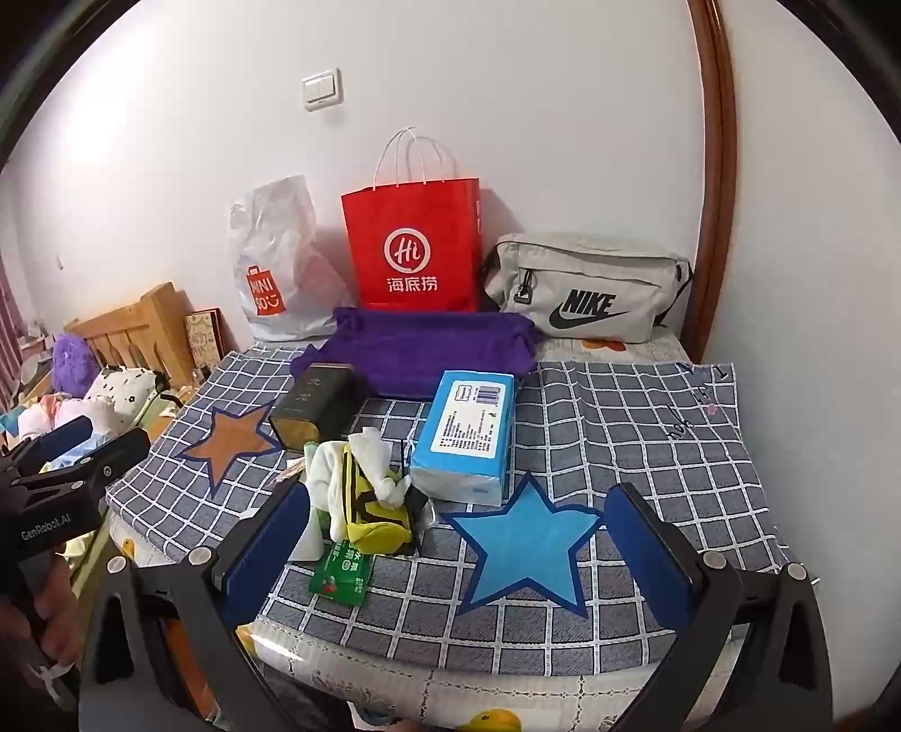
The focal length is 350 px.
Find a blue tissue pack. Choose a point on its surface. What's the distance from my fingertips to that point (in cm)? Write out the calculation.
Where the fingertips would meet: at (460, 479), depth ≈ 12.9 cm
Blue tissue pack: at (458, 461), depth ≈ 32.7 cm
Forward = object depth - fingertip depth = 32.7 - 12.9 = 19.8 cm
Right of the fingertips ≈ -0.1 cm
Down from the fingertips ≈ 3.8 cm
Total distance = √(forward² + right² + down²) = √(19.8² + (-0.1)² + 3.8²) = 20.2 cm
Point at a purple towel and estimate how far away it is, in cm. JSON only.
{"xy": [401, 352], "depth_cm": 59.0}
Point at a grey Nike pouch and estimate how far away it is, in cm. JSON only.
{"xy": [580, 285], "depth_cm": 54.5}
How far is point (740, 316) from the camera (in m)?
0.500
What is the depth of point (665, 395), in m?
0.459
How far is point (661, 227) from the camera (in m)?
0.577
